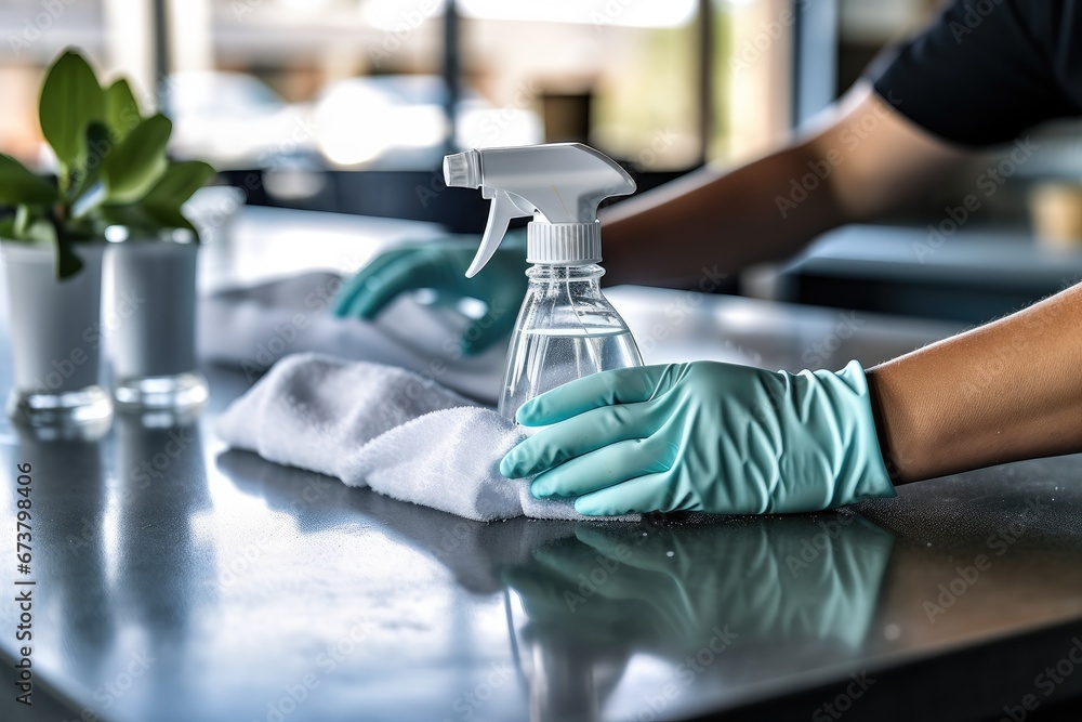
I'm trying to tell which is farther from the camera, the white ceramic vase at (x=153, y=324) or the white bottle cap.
Comparing the white ceramic vase at (x=153, y=324) with the white bottle cap, the object at greater depth is the white ceramic vase.
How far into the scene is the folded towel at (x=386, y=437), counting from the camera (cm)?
From the lens, the folded towel at (x=386, y=437) is about 87.9 centimeters away.
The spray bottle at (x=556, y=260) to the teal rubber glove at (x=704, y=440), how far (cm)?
The actual distance between the spray bottle at (x=556, y=260) and the teal rubber glove at (x=704, y=440) is close to 11.4 centimeters.
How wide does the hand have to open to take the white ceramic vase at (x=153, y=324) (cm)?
Edge to edge, the white ceramic vase at (x=153, y=324) spans 5.6 centimeters.
